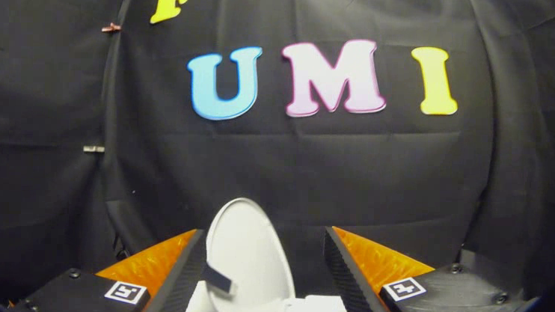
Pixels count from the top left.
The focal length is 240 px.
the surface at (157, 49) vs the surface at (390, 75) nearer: the surface at (390, 75)
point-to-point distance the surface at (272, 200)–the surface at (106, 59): 1249 mm
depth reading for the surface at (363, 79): 810 mm
